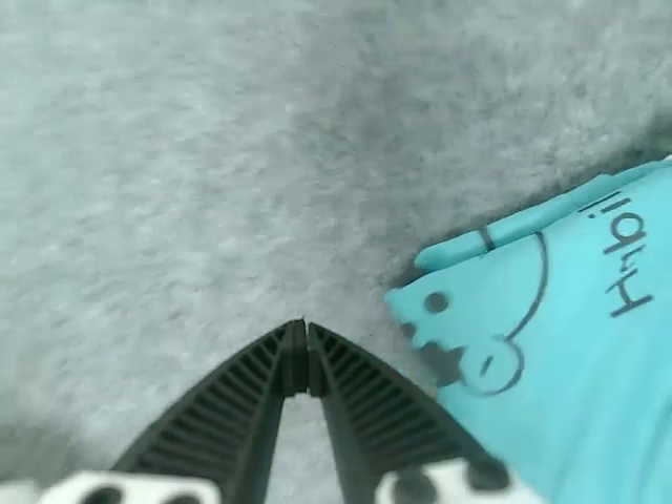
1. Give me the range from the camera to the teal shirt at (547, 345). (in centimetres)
21.3 centimetres
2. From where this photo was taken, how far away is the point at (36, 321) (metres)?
0.244 metres
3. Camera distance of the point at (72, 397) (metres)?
0.243 metres
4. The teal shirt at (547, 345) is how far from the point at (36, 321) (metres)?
0.250 metres
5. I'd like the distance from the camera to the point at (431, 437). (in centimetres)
8.6 centimetres
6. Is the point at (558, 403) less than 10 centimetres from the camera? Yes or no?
no
